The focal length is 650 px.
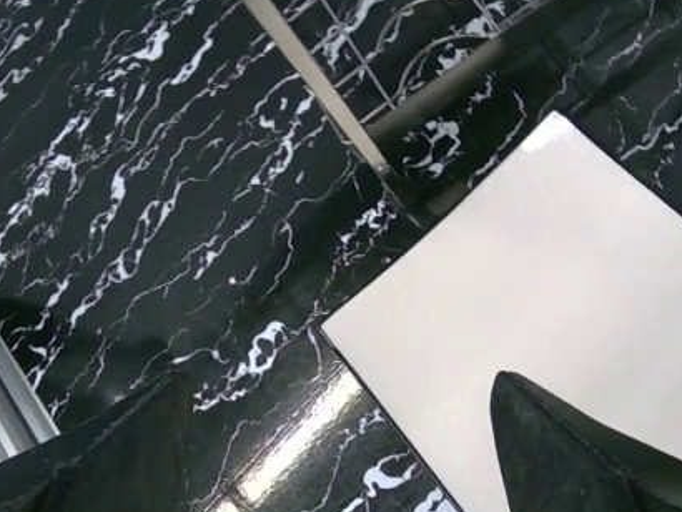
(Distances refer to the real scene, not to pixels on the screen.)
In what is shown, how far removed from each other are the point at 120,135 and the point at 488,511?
0.451m

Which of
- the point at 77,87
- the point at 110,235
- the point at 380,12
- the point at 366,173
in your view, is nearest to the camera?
the point at 366,173

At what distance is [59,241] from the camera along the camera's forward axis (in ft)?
1.952

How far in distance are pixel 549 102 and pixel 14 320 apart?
1.607 feet

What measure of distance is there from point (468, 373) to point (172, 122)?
348 millimetres

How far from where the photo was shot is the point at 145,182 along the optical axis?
1.883ft

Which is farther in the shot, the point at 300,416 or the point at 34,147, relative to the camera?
the point at 34,147

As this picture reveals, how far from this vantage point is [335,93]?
0.331 m

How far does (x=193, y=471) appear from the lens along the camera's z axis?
0.474m

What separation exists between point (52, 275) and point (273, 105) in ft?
0.827

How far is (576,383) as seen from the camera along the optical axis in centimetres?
37.0

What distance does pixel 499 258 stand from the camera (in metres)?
0.407

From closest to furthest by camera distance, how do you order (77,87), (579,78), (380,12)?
(579,78) → (380,12) → (77,87)

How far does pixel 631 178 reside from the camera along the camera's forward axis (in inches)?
15.50

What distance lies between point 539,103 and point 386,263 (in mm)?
151

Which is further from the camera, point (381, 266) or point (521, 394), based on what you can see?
point (381, 266)

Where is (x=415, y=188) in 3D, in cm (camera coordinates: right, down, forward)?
(5.3, -4.7, 46.9)

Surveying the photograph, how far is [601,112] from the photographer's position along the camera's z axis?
16.99 inches

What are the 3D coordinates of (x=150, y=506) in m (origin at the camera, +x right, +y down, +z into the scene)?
(-0.035, 0.046, 0.118)

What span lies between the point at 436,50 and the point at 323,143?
4.28 inches

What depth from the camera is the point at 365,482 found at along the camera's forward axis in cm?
42.1

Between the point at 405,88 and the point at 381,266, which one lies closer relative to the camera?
the point at 381,266

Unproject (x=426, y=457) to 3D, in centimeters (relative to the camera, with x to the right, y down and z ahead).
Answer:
(5.3, 12.4, 39.0)
